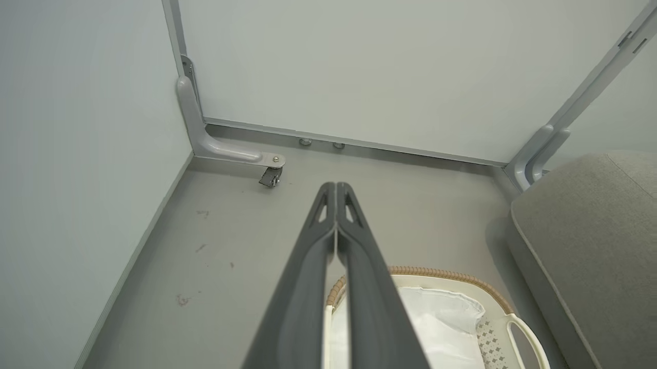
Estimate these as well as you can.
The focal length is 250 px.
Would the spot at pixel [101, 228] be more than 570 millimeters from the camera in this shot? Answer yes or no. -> No.
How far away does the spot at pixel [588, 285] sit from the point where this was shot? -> Close to 39.6 centimeters.
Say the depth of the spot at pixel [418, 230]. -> Maybe 63.1 centimeters.
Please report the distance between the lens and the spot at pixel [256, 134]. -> The depth is 76.7 centimeters.
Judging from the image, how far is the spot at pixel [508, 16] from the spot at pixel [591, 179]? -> approx 35.5 centimeters
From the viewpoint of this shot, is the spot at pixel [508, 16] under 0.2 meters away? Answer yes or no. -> No.
